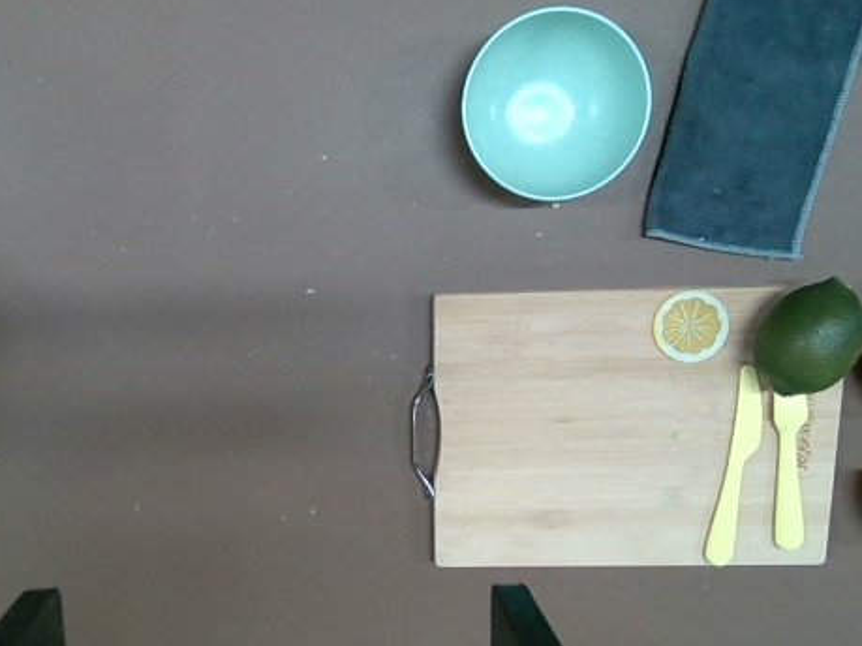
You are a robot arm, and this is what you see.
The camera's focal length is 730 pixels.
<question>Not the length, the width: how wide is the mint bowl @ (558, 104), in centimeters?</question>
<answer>13.8 cm</answer>
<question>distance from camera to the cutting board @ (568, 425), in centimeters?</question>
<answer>60.2 cm</answer>
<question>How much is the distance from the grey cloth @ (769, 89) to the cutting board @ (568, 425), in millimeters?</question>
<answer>301 mm</answer>
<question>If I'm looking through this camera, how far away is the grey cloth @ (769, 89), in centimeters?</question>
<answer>54.9 cm</answer>
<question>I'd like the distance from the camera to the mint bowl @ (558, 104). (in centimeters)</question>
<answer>55.7 cm</answer>
